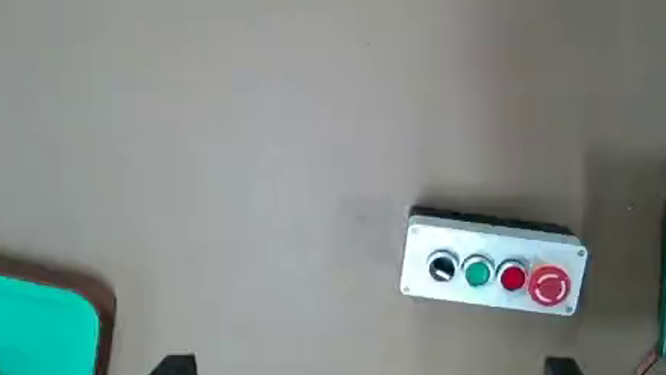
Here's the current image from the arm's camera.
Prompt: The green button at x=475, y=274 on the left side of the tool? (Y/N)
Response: N

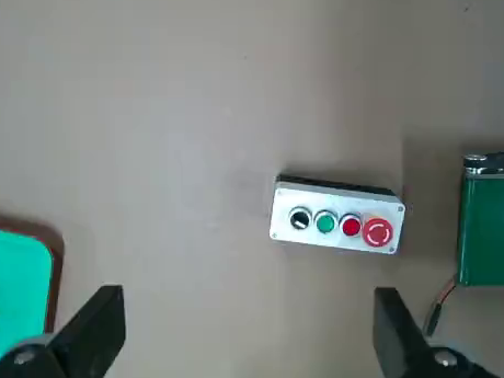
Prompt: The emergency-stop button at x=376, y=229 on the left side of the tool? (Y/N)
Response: N

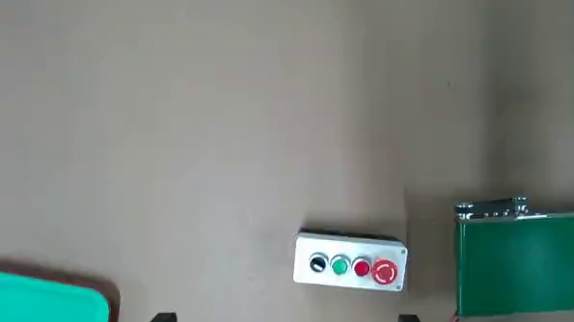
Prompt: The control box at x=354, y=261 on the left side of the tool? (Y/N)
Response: N

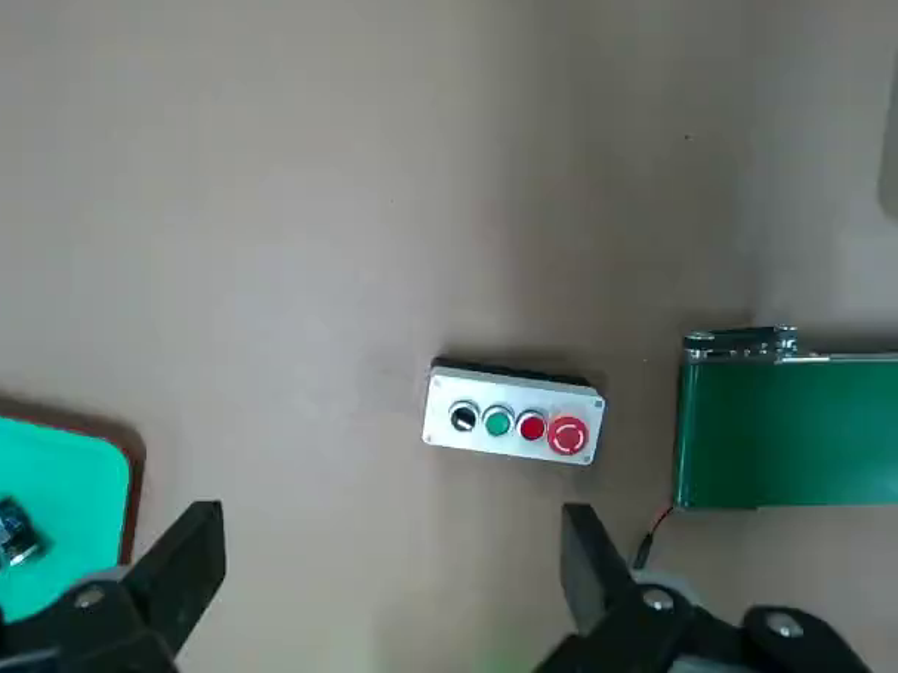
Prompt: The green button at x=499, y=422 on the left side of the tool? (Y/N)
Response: N

